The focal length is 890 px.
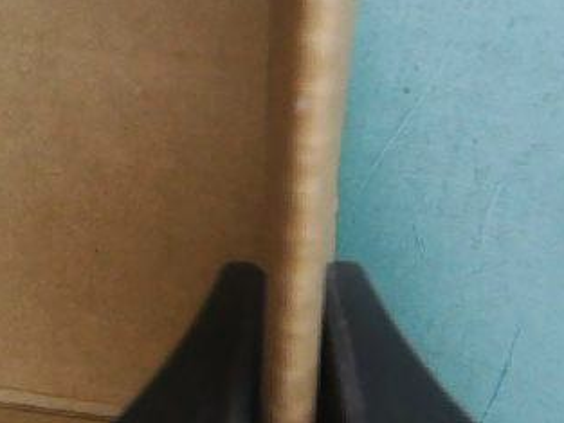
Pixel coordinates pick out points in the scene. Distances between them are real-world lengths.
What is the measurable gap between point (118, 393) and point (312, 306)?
124 millimetres

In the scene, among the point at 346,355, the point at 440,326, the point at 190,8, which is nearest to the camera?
the point at 346,355

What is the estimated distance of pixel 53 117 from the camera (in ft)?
0.63

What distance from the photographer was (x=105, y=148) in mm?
193

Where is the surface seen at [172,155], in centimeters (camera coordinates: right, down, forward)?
(-2.4, -1.2, 19.3)

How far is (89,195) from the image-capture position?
0.647 feet

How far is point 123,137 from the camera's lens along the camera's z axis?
0.19 metres

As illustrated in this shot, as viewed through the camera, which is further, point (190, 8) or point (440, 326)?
point (440, 326)

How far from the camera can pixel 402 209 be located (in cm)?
33.5

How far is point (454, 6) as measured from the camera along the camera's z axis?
13.15 inches

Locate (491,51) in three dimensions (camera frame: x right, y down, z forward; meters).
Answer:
(0.079, -0.061, 0.333)

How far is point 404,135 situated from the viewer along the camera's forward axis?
1.098ft

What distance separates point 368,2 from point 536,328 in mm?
135

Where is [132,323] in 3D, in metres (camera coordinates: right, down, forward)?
(-0.034, 0.025, 0.206)

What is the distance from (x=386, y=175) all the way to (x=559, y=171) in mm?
64

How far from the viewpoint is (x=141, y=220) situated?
7.79 inches

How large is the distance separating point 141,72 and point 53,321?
0.06 metres

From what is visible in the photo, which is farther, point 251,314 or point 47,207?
point 47,207

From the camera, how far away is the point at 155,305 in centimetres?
20.4

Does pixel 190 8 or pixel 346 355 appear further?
pixel 190 8

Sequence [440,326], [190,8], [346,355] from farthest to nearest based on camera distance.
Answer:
[440,326] → [190,8] → [346,355]

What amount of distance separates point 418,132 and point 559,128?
0.05 metres

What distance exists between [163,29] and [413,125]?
16.8 cm
